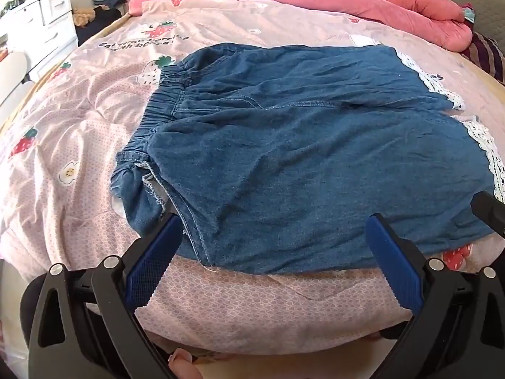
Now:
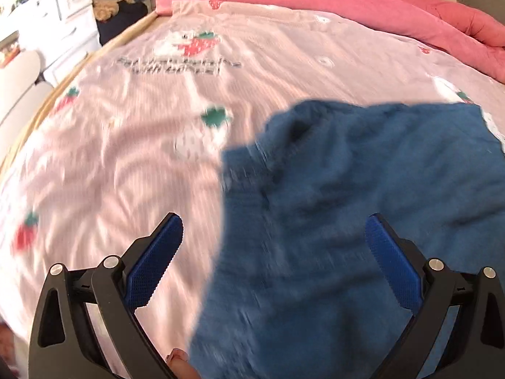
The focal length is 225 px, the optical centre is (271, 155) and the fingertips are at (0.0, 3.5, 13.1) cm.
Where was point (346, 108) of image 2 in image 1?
[253, 47]
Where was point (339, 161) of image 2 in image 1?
[238, 71]
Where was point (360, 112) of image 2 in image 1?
[264, 49]
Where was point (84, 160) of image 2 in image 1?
[75, 95]
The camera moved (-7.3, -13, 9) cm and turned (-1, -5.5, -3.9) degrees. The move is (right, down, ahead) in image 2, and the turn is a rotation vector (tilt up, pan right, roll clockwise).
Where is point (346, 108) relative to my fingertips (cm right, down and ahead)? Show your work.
In image 1: (253, 47)
Lens distortion: too large to triangulate
Depth by eye ~ 25.7 cm
Right of the camera ~ 9.0 cm
Down from the camera ~ -5.7 cm
Offset = (right, down, depth) - fingertips = (9.0, -5.7, 25.7) - (0.0, 3.5, 13.1) = (9.0, -9.2, 12.6) cm
Is that point where the fingertips would close? no
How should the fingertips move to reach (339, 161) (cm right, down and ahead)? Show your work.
In image 1: (238, 71)
Lens distortion: too large to triangulate
Depth by eye ~ 20.4 cm
Right of the camera = (x - centre x) * depth / focal length = (339 - 271) * 20.4 / 225 = 6.2 cm
Down from the camera = (y - centre y) * depth / focal length = (161 - 155) * 20.4 / 225 = 0.5 cm
Offset = (right, down, depth) - fingertips = (6.2, 0.5, 20.4) - (0.0, 3.5, 13.1) = (6.2, -3.0, 7.3) cm
Is that point where the fingertips would close? no
